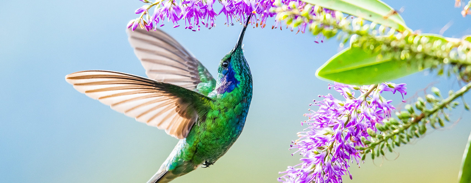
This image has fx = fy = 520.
- Guess how far the green leaf near 370,65 is from the lens.
- The depth at the green leaf near 370,65 is 24.9 cm.
- how wide would u say the green leaf near 370,65 is
- The real width of the green leaf near 370,65 is roughly 1.9 cm.
